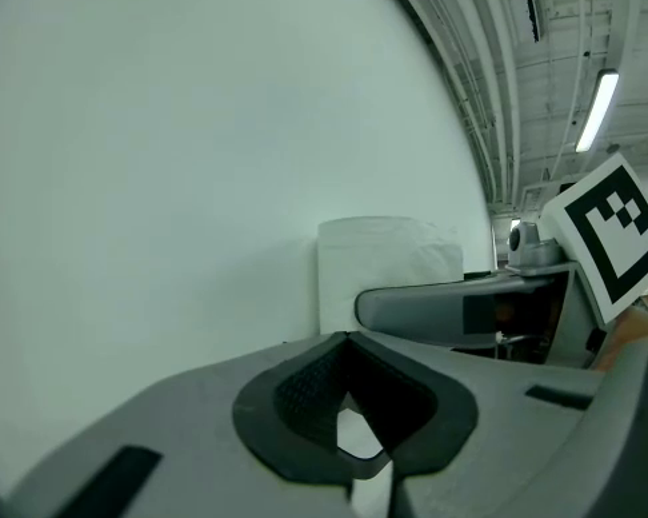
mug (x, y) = Not in view
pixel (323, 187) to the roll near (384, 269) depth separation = 0.078 m
